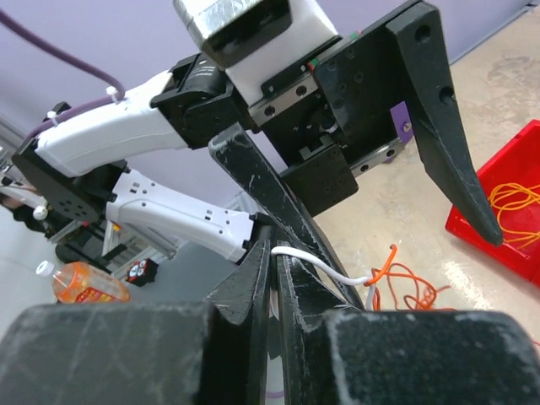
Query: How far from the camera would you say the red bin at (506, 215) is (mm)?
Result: Roughly 457 millimeters
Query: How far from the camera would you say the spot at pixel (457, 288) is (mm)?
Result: Roughly 446 millimeters
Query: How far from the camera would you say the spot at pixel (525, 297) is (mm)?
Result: Roughly 401 millimeters
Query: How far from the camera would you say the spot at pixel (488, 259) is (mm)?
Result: Roughly 446 millimeters
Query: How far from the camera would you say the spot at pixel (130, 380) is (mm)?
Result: Roughly 30 millimeters
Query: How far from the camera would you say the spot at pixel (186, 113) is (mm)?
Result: Roughly 269 millimeters
